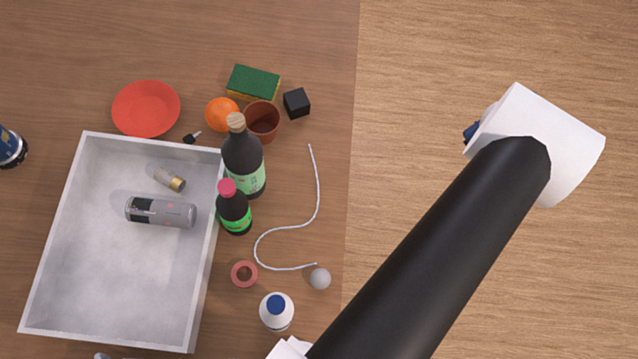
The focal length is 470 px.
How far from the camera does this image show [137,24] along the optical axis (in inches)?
45.75

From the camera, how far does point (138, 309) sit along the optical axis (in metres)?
0.93

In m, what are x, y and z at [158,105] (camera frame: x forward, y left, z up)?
(1.085, 0.370, 0.171)

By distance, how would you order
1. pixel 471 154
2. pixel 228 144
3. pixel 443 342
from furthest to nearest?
pixel 443 342, pixel 228 144, pixel 471 154

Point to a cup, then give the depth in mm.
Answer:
(263, 120), 1081 mm

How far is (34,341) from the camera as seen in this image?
896 mm

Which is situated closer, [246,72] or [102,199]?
[102,199]

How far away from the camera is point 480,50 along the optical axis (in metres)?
2.22

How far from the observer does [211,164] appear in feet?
3.42

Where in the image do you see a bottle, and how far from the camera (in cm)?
[233, 208], 84.5 cm

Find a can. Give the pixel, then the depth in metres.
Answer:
(161,212), 0.945 metres

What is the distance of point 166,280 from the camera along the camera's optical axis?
3.118ft

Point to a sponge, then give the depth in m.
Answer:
(253,84), 1.084 m

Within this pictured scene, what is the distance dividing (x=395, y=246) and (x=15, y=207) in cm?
129.7

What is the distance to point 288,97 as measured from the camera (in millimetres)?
1065

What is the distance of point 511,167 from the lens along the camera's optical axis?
47.5 centimetres

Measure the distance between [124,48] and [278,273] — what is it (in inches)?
26.03

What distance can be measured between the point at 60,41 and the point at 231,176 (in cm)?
60.0

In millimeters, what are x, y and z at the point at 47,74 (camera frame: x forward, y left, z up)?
(1096, 632, 244)

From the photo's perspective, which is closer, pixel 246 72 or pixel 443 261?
pixel 443 261

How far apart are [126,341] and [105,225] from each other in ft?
0.85
